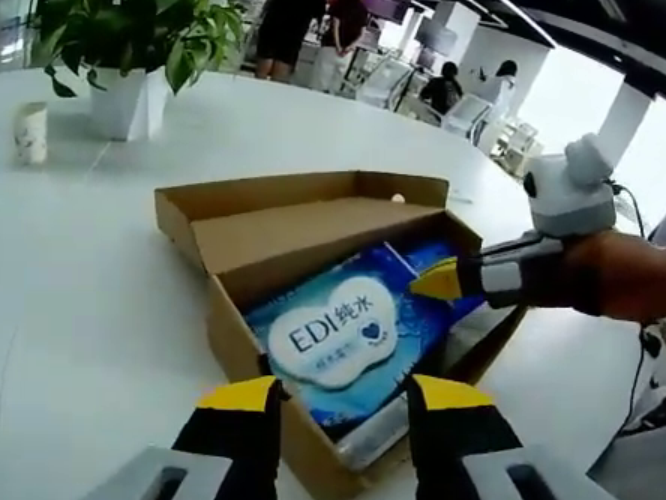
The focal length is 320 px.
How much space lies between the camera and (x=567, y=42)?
3525mm

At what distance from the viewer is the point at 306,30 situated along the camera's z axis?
231.9 cm

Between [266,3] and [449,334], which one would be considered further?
[266,3]

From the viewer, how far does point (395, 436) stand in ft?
0.65

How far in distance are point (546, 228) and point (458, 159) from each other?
78.1 cm

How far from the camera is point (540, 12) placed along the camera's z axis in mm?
3229

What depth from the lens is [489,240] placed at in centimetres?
55.0

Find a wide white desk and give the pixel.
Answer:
(36, 274)

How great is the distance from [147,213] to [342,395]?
29.1 cm

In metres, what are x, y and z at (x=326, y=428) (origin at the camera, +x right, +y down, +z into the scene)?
(-0.006, 0.121, 0.191)

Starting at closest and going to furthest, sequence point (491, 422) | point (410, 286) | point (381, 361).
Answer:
point (491, 422) < point (381, 361) < point (410, 286)

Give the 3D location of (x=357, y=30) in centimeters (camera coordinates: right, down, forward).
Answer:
(20.6, -201.6, 241.4)

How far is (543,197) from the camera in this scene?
0.20 meters

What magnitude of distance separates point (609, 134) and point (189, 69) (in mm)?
5682

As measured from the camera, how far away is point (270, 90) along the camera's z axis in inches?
33.40

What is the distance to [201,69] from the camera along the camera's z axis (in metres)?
0.40

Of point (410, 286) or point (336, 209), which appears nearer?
point (410, 286)

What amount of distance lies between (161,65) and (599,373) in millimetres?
833

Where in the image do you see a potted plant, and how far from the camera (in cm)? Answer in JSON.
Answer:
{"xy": [134, 26], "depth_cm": 27.7}
